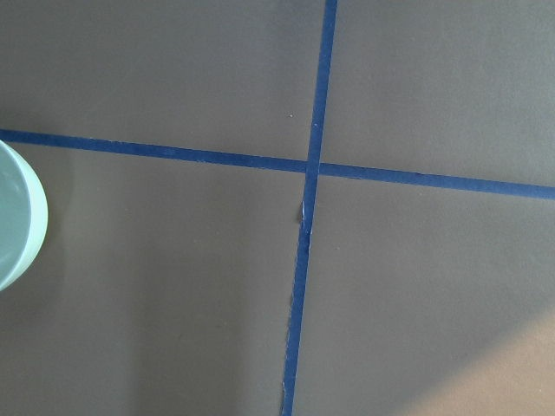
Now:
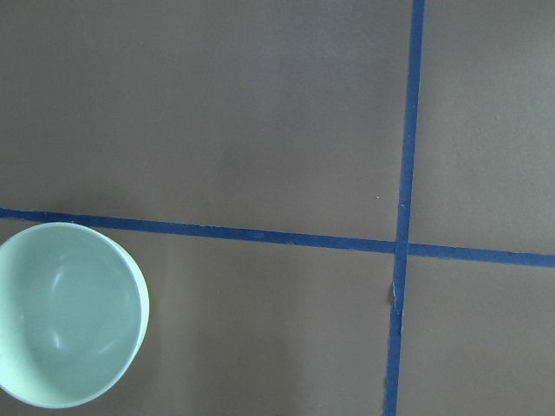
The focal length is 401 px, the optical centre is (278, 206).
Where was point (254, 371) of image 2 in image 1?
[160, 289]
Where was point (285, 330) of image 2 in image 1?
[193, 248]
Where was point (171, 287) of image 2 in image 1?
[76, 203]
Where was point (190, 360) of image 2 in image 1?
[94, 278]
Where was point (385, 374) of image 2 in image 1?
[292, 292]
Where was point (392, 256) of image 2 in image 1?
[303, 175]
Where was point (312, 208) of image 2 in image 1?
[225, 125]
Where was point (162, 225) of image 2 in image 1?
[69, 140]
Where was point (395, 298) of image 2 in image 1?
[304, 217]
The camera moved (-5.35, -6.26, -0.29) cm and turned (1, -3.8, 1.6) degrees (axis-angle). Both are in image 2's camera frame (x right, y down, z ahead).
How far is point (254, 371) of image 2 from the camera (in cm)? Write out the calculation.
Same point in image 1: (160, 289)
Lens distortion: small
With the camera's turn undone = (160, 289) rotated by (-1, 3.8, -1.6) degrees = (190, 298)
Shift in y = 298 - 371 = -73 px
Pixels from centre = 298 - 206 = 92 px
Depth = (focal length · move down - pixels from centre · move ahead) / shift = (401 · (-6.26) - 92 · (-0.29)) / (-73) = (-2510.26 - (-26.68)) / (-73) = -2483.58 / (-73) = 34.0 cm
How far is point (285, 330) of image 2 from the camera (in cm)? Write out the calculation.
Same point in image 1: (193, 248)
Lens distortion: small
With the camera's turn undone = (193, 248) rotated by (-1, 3.8, -1.6) degrees = (222, 257)
Shift in y = 257 - 330 = -73 px
Pixels from centre = 257 - 206 = 51 px
Depth = (focal length · move down - pixels from centre · move ahead) / shift = (401 · (-6.26) - 51 · (-0.29)) / (-73) = (-2510.26 - (-14.79)) / (-73) = -2495.47 / (-73) = 34.2 cm
